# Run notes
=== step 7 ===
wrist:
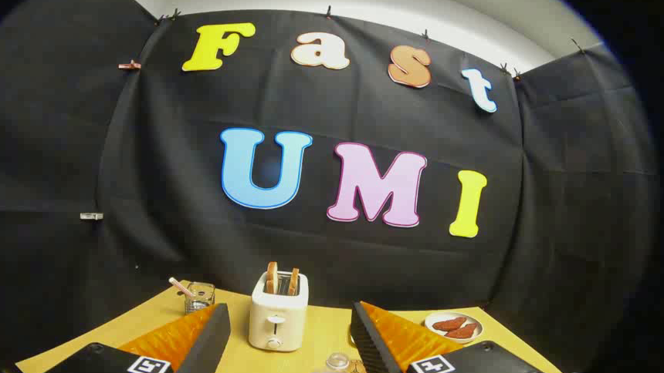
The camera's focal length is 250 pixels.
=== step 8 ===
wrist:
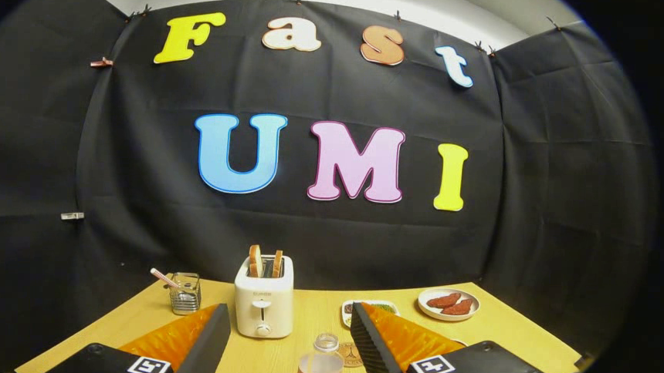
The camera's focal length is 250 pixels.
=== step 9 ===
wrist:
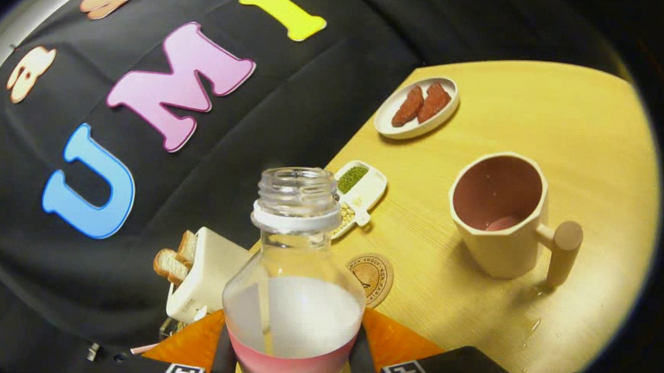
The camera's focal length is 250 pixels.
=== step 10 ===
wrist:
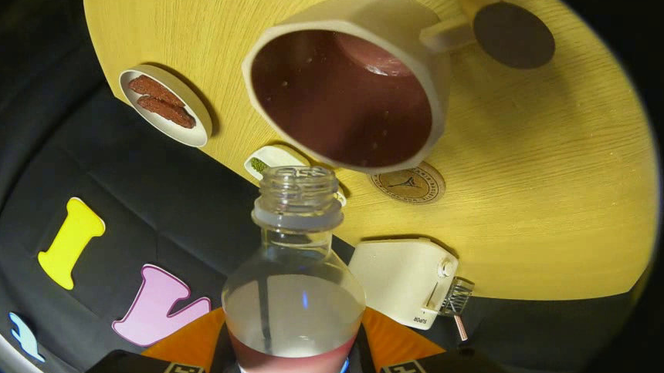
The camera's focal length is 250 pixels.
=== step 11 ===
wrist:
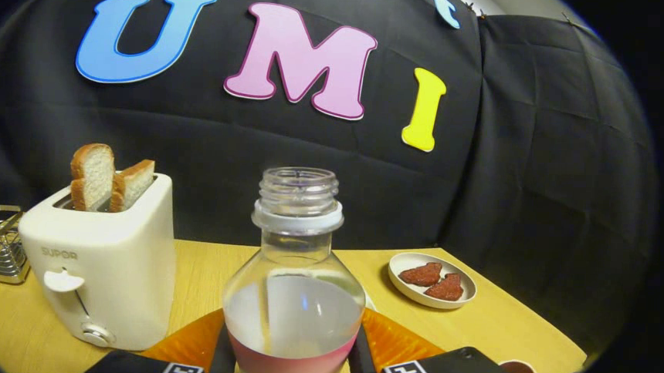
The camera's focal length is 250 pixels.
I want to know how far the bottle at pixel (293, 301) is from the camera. 0.08 metres
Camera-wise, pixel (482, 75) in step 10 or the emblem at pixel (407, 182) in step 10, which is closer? Pixel (482, 75) in step 10
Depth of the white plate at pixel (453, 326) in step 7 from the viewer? 0.59 metres
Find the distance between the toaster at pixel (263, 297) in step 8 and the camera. 0.42 metres
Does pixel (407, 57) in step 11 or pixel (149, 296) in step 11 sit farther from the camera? Pixel (407, 57) in step 11
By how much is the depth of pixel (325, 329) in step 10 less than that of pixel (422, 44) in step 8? 0.96 metres
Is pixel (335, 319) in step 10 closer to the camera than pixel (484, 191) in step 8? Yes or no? Yes
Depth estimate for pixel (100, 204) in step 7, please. 0.66 metres
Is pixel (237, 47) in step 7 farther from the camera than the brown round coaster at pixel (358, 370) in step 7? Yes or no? Yes
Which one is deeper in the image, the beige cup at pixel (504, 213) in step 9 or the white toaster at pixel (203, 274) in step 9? The white toaster
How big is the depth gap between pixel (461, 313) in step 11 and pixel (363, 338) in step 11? 0.26 metres
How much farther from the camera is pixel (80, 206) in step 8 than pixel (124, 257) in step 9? 0.09 metres
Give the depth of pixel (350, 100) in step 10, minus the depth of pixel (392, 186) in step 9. -0.28 metres
